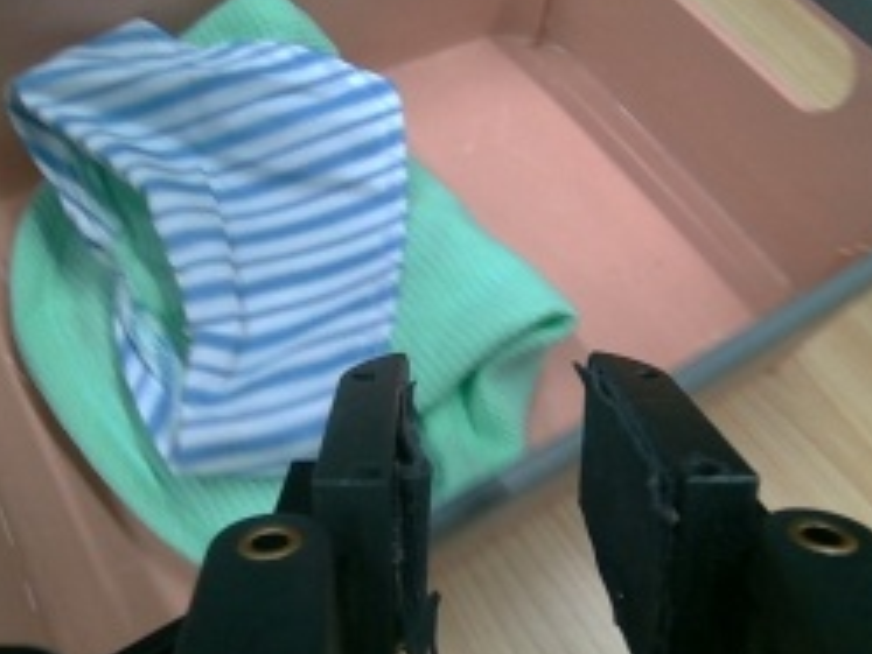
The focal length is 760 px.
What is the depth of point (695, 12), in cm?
25.4
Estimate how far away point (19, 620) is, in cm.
17.9
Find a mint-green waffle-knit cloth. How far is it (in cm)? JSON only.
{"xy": [481, 313], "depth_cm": 21.2}
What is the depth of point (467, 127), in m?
0.287
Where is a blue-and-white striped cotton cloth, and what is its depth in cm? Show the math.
Pixel: (218, 155)
Endpoints: (117, 284), (403, 162)
Apparent size = √((403 - 117)² + (284 - 162)²) = 311 px
Physical size ≈ 9.0 cm
Depth = focal length × physical size / apparent size = 760 × 9.0 / 311 = 22.0 cm
